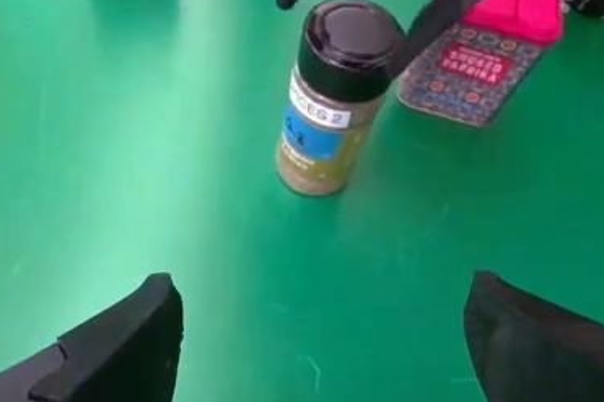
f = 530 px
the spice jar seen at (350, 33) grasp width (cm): 4
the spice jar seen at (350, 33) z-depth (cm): 22
